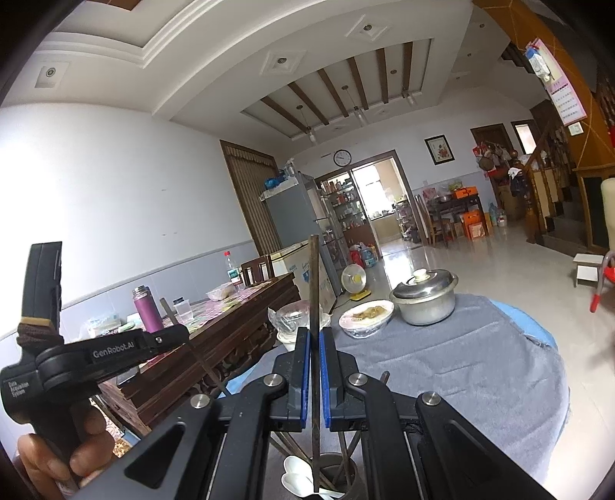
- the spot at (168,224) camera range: 67.2 inches
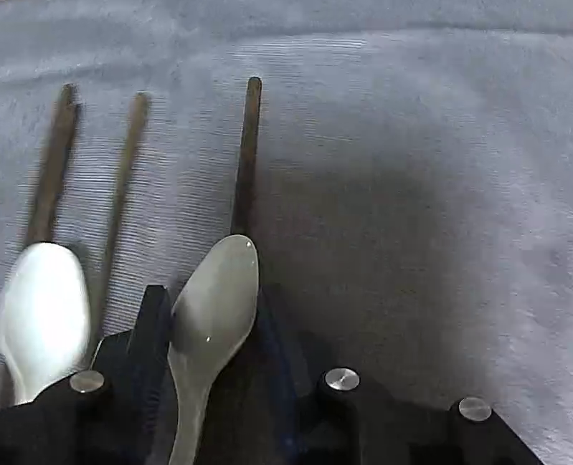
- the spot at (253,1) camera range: 7.8 inches
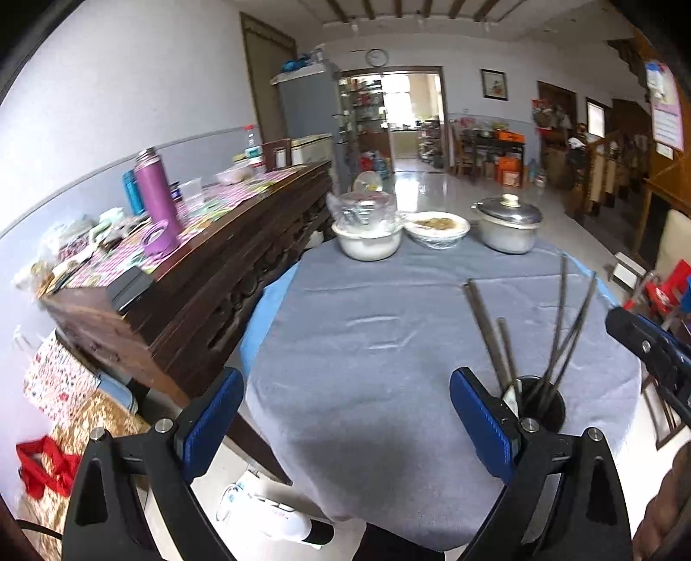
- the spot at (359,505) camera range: 9.2 inches
